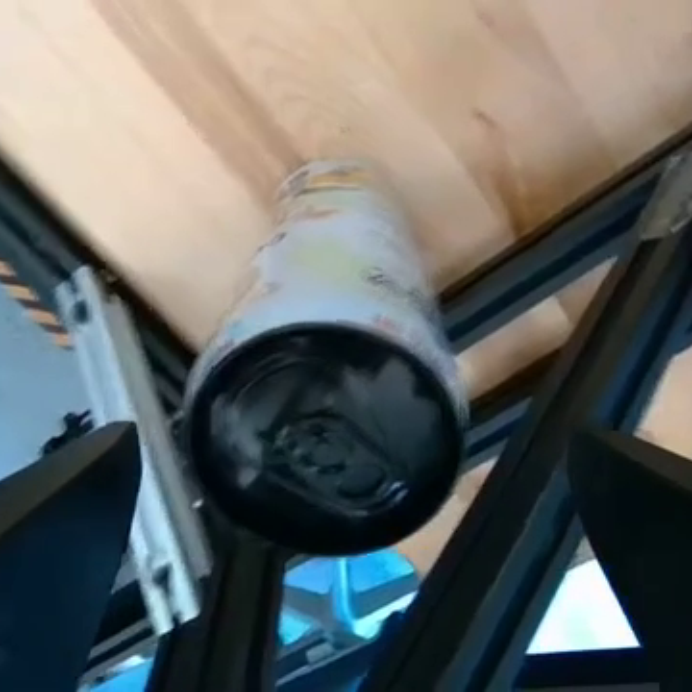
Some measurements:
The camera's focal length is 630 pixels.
Estimate the left/right move needed to align the gripper with the can. left 0.2 inches
Compute the distance along the gripper's forward axis from the finger tips to the can. around 0.5 inches
on the wrist cam picture how far up or down is the can from where the fingers aim up 0.5 inches
